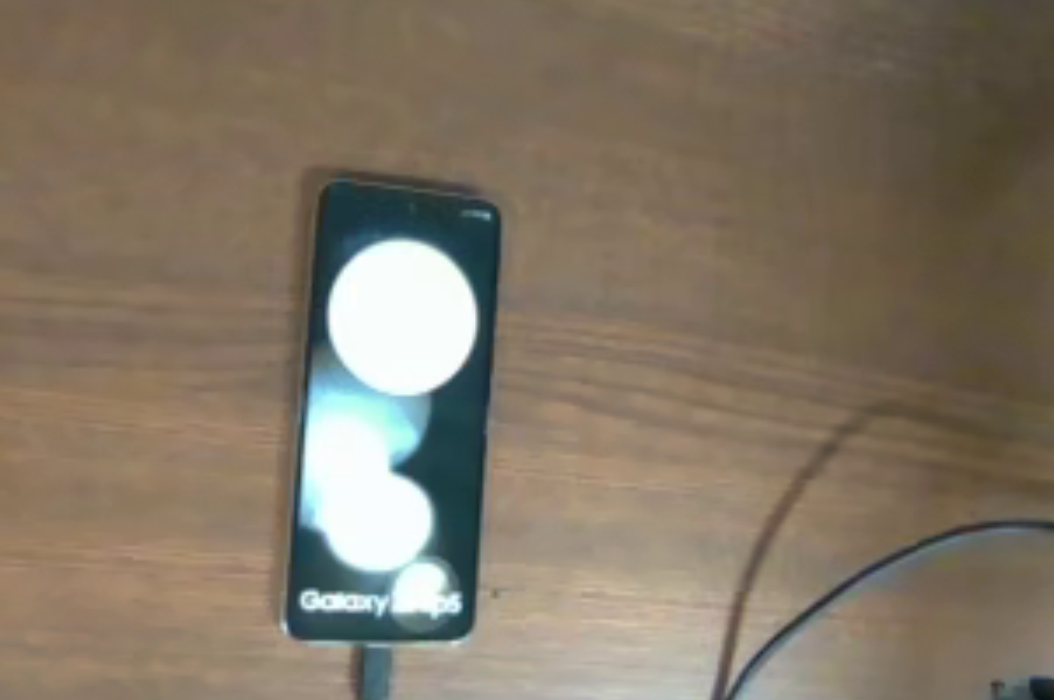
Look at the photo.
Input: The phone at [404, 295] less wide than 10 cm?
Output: yes
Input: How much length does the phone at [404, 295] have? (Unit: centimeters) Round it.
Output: 17 cm
